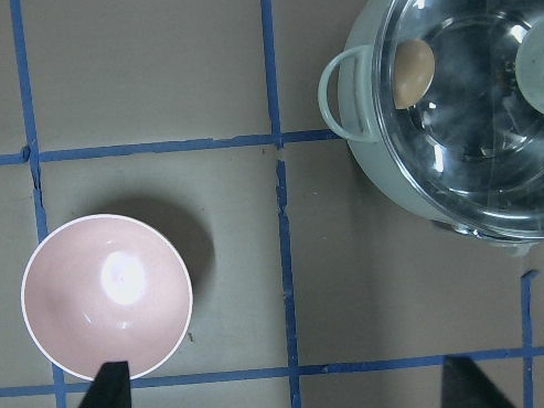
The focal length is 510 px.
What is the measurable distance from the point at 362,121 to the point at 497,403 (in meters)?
0.290

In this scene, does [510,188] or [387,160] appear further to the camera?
[510,188]

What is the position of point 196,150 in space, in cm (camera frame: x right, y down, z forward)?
(-7.4, -5.3, 49.8)

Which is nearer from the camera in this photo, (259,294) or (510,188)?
(510,188)

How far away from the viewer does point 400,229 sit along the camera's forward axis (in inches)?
20.47

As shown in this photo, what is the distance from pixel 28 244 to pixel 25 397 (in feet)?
0.527

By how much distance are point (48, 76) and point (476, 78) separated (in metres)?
0.400

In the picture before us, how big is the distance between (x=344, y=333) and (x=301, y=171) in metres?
0.171

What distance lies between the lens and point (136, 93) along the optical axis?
0.488m

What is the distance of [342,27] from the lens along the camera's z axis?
491mm

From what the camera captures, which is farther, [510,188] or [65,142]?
[65,142]

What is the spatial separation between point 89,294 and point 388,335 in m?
0.304

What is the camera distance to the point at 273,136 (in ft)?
1.644

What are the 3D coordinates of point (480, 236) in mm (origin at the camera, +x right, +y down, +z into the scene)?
(161, 25, 408)

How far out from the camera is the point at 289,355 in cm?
53.0

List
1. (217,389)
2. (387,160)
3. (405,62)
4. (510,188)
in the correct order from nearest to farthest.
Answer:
(387,160), (405,62), (510,188), (217,389)

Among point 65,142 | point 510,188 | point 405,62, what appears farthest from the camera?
point 65,142

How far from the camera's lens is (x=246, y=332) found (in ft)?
1.720

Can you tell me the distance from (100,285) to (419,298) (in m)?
0.320

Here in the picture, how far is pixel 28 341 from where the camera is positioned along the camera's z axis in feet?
1.680

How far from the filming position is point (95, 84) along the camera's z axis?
1.589 ft

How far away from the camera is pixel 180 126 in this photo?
0.495 m

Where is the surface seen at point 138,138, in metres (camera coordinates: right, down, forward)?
(-0.131, -0.064, 0.494)
